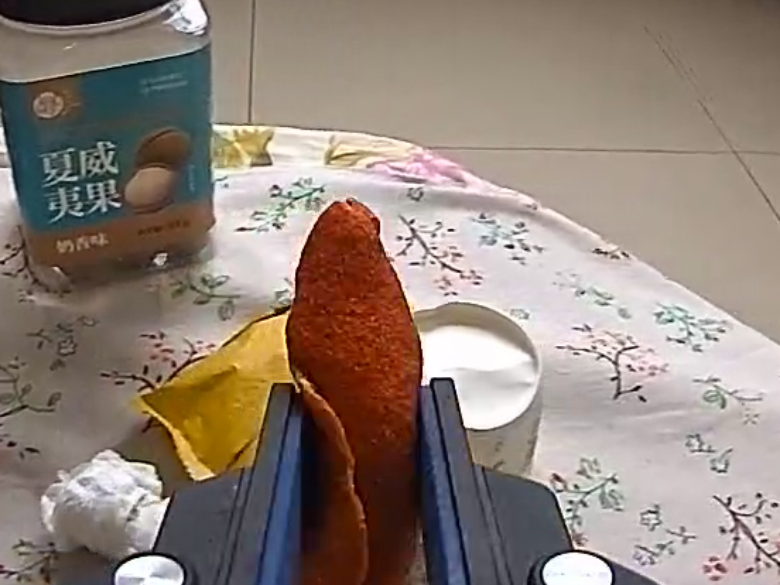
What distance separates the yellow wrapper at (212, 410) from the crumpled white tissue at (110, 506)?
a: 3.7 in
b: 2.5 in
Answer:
b
